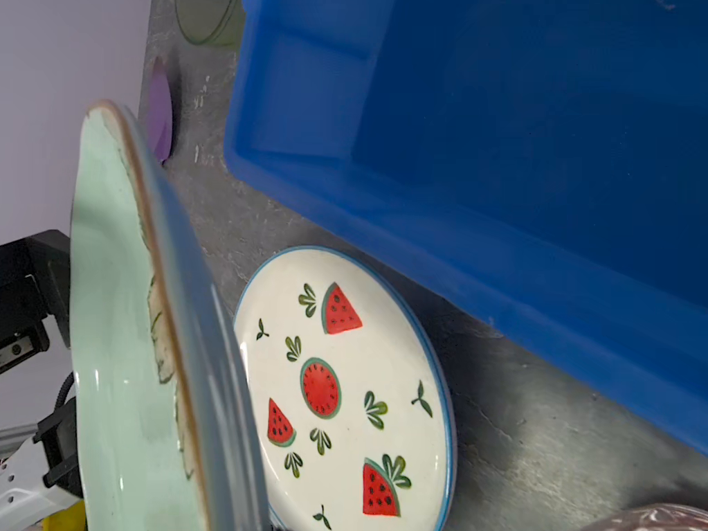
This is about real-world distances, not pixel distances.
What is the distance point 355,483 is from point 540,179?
201 mm

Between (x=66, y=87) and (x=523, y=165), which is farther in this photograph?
(x=66, y=87)

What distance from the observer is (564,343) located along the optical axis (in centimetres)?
15.3

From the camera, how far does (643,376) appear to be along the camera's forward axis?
14.0 centimetres

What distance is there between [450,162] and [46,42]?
0.497 metres

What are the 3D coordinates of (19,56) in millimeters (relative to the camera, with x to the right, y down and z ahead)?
(-385, -229, 476)

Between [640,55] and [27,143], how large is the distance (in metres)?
0.599

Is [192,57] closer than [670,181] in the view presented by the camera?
No

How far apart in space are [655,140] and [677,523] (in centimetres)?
14.5

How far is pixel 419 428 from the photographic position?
10.72 inches

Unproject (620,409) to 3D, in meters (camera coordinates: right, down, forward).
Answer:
(0.112, 0.061, 0.236)

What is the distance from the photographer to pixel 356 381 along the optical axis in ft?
1.003

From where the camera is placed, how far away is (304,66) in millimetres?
273

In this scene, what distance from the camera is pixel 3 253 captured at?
0.729 ft

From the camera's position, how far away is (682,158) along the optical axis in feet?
0.708

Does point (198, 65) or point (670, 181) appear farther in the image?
point (198, 65)

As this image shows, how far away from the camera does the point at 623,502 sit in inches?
9.28

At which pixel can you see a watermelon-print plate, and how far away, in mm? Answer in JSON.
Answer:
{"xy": [347, 411], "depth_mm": 312}
